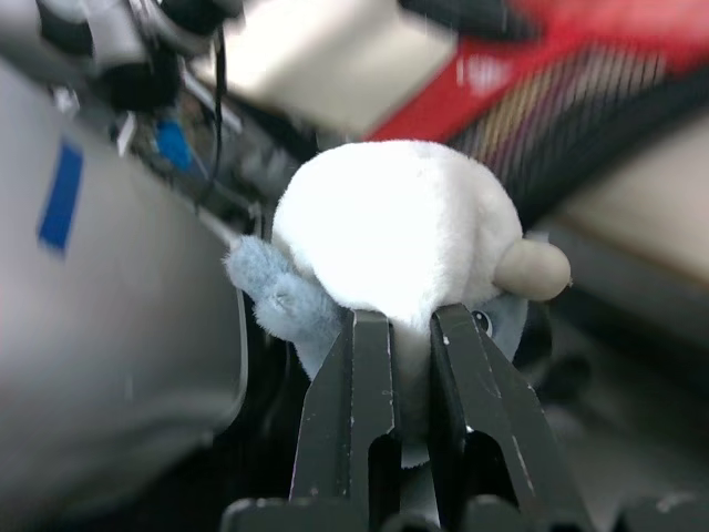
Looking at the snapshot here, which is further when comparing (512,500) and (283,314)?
(283,314)

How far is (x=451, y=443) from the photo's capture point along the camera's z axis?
0.216ft

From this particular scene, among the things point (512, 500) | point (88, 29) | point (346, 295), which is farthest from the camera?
point (88, 29)

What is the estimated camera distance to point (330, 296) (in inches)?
3.78

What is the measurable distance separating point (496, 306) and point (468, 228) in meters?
0.025

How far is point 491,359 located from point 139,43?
30.3 cm

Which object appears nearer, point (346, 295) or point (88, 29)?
point (346, 295)

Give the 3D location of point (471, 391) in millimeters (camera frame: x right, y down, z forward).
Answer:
(18, 19, 65)

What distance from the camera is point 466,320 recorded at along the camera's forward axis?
0.081m

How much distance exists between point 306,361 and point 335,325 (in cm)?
1.4

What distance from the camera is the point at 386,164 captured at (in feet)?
0.330

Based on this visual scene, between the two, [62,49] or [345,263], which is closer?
[345,263]

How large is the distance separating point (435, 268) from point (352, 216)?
0.023 m

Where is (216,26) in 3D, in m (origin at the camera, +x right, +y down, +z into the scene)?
(-0.088, -0.160, 0.289)

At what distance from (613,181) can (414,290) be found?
15.3cm

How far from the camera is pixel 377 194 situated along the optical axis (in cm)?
9.7

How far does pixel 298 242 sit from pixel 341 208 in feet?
0.045

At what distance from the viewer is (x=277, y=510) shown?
5.2cm

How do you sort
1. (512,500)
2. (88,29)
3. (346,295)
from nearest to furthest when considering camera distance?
(512,500) → (346,295) → (88,29)

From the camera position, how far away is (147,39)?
11.15 inches

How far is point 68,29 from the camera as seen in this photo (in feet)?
0.850

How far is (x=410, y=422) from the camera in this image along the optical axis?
8.2 cm

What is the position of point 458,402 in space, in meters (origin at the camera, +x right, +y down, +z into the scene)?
(0.016, 0.020, 0.065)
